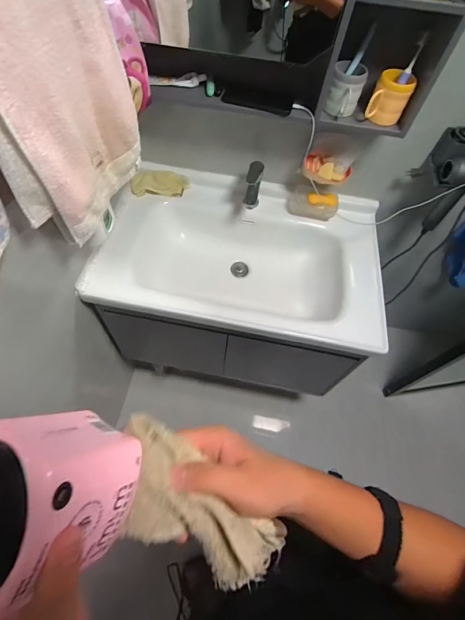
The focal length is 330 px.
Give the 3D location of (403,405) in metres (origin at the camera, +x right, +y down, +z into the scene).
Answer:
(0.782, 0.410, 1.641)

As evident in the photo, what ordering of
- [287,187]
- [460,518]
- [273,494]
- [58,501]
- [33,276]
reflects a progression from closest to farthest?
[58,501] < [273,494] < [33,276] < [287,187] < [460,518]

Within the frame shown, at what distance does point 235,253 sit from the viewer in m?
1.13

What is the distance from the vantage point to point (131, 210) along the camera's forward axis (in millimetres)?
1005

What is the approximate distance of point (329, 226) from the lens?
3.309 ft

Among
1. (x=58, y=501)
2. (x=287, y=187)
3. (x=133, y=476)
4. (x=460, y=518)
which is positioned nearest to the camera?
(x=58, y=501)

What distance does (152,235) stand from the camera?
103.3 cm

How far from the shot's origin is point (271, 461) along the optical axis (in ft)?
1.10

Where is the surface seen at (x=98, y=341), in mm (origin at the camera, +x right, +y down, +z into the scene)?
(-436, 88, 1120)

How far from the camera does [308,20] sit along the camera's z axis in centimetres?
108.1

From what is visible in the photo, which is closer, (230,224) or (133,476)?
(133,476)

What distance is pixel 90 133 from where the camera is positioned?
0.56 m

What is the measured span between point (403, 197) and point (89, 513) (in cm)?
108.6

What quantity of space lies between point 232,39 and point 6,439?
237.4cm

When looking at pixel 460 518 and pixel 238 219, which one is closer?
pixel 238 219

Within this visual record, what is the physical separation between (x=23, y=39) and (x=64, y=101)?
10.7 centimetres

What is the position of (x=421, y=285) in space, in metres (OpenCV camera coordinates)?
(0.745, -0.113, 1.323)

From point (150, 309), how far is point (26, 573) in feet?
2.42

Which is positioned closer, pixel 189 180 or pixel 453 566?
pixel 453 566

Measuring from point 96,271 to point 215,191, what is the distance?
0.46 meters

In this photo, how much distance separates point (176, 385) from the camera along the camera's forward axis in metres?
1.59

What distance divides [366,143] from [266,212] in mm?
359

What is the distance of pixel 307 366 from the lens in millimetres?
1533
